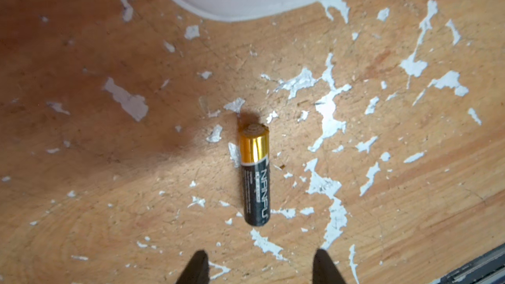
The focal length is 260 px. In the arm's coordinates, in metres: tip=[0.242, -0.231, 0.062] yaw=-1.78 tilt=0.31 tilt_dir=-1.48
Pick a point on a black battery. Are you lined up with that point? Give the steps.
Black battery: at (256, 181)
Spot straight below the gripper: (234, 187)
Offset right in the picture ≈ 0.007 m
Offset up in the picture ≈ 0.012 m
Picture right, in the arm's axes = (cos(yaw), sin(yaw)) = (cos(-1.78), sin(-1.78)) = (-0.208, -0.978)
Picture up, in the arm's axes = (-sin(yaw), cos(yaw)) = (0.978, -0.208)
Move = offset right × picture right + offset up × picture up = 0.007 × (-0.208, -0.978) + 0.012 × (0.978, -0.208) = (0.010, -0.009) m
Target = tip + move = (0.242, -0.231) + (0.010, -0.009) = (0.252, -0.240) m
Length of the move = √(0.010² + (-0.009)²) = 0.013 m
Lined up (within 0.02 m)? 0.013 < 0.02, so yes
